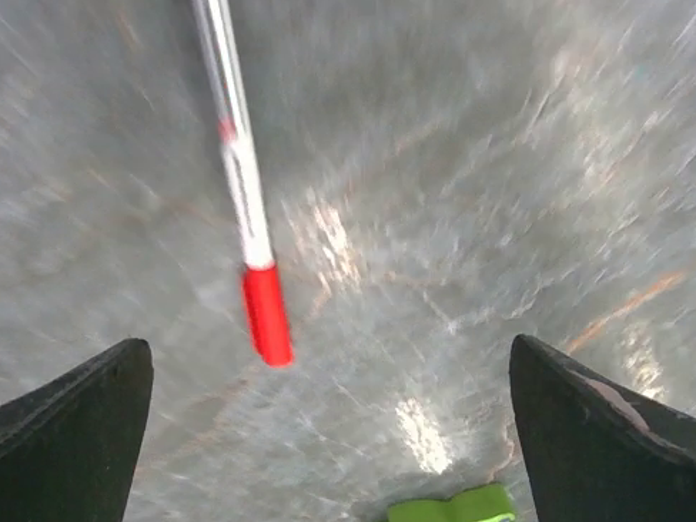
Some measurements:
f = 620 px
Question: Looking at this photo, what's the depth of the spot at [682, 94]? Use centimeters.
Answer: About 20.6 cm

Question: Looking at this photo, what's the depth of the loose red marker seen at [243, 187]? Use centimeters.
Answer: About 20.6 cm

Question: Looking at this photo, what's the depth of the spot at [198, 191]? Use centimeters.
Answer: About 20.7 cm

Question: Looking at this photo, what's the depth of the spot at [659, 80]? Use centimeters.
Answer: About 20.3 cm

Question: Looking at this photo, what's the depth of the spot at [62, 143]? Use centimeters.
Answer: About 19.7 cm

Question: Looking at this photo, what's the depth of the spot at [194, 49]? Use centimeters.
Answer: About 18.8 cm

